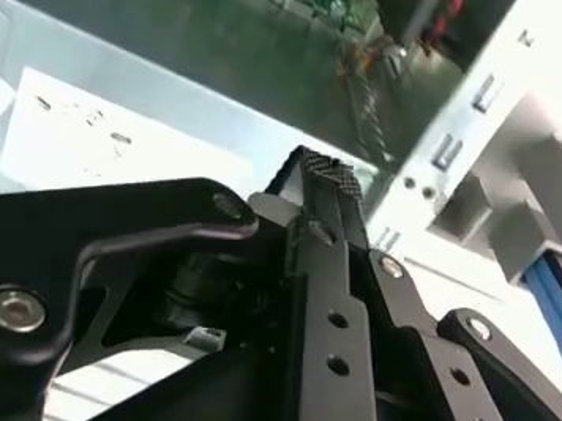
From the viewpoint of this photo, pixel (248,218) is 113 millimetres away.
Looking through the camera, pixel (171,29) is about 233 millimetres away.
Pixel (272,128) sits 210 millimetres from the camera.
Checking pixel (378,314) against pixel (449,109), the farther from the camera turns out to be pixel (449,109).
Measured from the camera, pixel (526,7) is 172 millimetres away.
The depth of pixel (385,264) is 128 millimetres.
